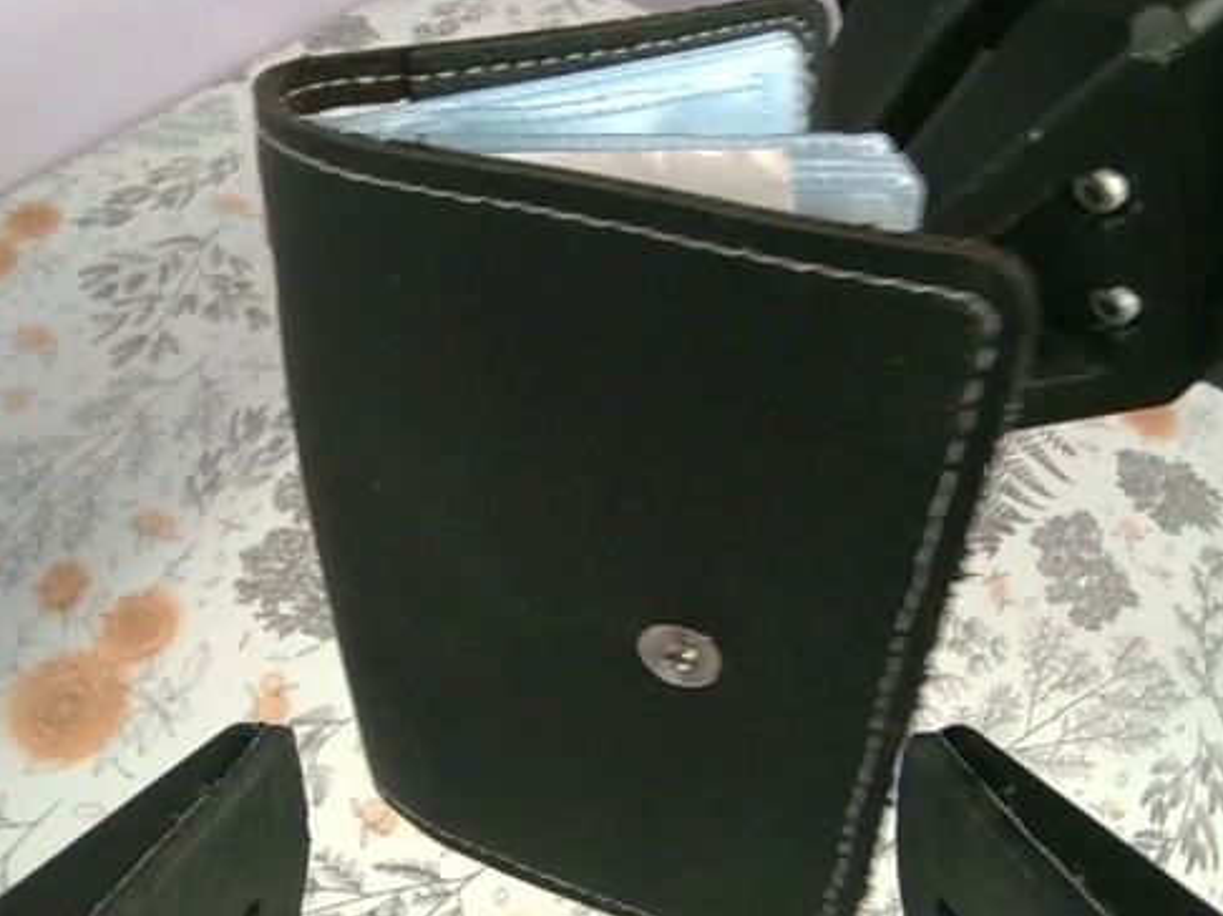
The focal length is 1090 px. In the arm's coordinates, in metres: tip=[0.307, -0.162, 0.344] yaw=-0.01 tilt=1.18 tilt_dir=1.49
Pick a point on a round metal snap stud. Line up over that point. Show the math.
Round metal snap stud: at (675, 655)
Spot straight below the gripper: below the image
Offset right in the image ≈ 0.009 m
Offset up in the image ≈ 0.018 m
Image right, in the arm's axes = (cos(yaw), sin(yaw)) = (cos(-0.01), sin(-0.01)) = (1.000, -0.010)
Image up, in the arm's axes = (-sin(yaw), cos(yaw)) = (0.010, 1.000)
Move = offset right × image right + offset up × image up = 0.009 × (1.000, -0.010) + 0.018 × (0.010, 1.000) = (0.009, 0.018) m
Target = tip + move = (0.307, -0.162) + (0.009, 0.018) = (0.316, -0.144) m
Length of the move = √(0.009² + 0.018²) = 0.02012 m
Already lined up (within 0.02 m)? 0.02012 ≥ 0.02, so no
